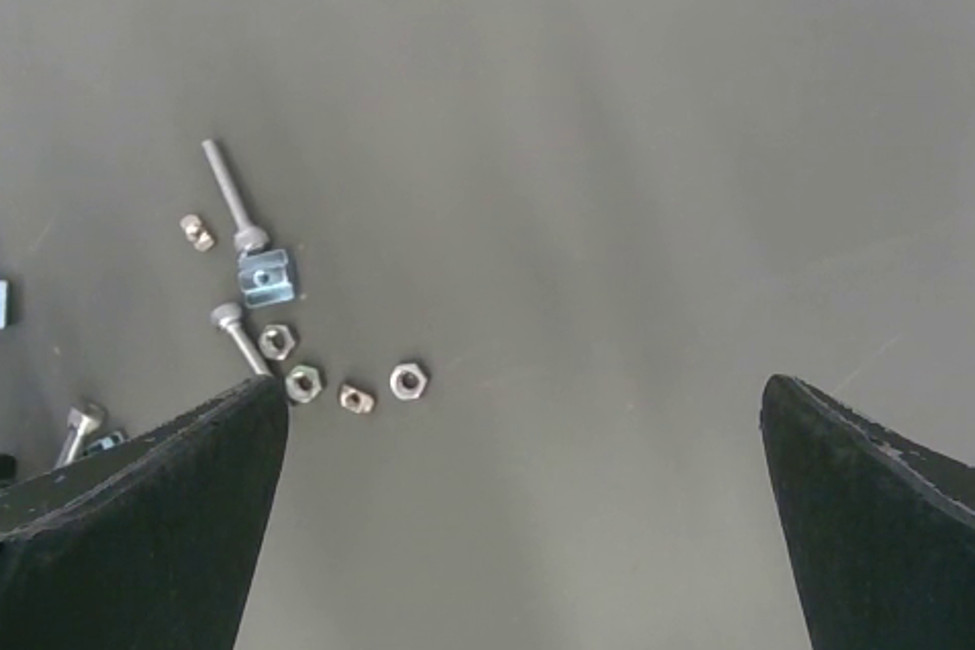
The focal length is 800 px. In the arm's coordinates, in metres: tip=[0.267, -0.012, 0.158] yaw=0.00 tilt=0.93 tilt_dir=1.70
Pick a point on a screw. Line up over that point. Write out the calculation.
Screw: at (252, 236)
Spot straight below the gripper: (595, 355)
Gap right in the picture ≈ -0.131 m
Gap up in the picture ≈ 0.044 m
Picture right, in the arm's axes = (cos(yaw), sin(yaw)) = (cos(0.00), sin(0.00)) = (1.000, 0.000)
Picture up, in the arm's axes = (-sin(yaw), cos(yaw)) = (0.000, 1.000)
Move = gap right × picture right + gap up × picture up = -0.131 × (1.000, 0.000) + 0.044 × (0.000, 1.000) = (-0.131, 0.044) m
Target = tip + move = (0.267, -0.012) + (-0.131, 0.044) = (0.136, 0.032) m
Distance to move = √((-0.131)² + 0.044²) = 0.138 m
Lined up before moving (within 0.02 m)? 0.138 ≥ 0.02, so no
